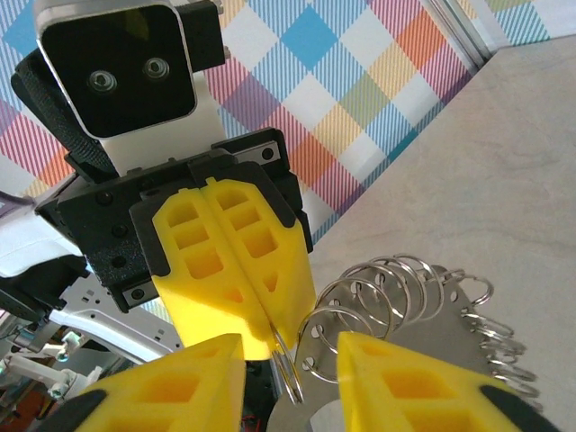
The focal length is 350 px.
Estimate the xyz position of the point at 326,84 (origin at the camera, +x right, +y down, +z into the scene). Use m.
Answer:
(0.089, -0.279, 0.740)

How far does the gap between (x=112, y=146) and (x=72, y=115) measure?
50mm

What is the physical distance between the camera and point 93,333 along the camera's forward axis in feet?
1.478

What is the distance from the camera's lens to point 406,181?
66.9cm

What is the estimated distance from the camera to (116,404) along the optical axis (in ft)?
0.199

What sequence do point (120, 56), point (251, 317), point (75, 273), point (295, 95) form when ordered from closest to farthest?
point (251, 317), point (120, 56), point (75, 273), point (295, 95)

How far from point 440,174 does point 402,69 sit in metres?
0.294

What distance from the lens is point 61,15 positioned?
0.344ft

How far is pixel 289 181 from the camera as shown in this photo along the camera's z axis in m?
0.180

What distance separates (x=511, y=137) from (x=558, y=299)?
11.30 inches

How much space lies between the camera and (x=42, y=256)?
0.336 meters

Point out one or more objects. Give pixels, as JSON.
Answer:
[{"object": "keyring", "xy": [396, 296]}]

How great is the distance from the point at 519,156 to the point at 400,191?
0.670 ft

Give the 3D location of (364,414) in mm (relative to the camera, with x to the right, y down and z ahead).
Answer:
(14, 36, 63)

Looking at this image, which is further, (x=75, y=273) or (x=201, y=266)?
(x=75, y=273)

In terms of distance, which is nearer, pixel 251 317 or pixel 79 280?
pixel 251 317

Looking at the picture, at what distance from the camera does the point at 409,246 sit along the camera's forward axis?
1.792ft

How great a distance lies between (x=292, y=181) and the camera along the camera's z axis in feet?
0.594
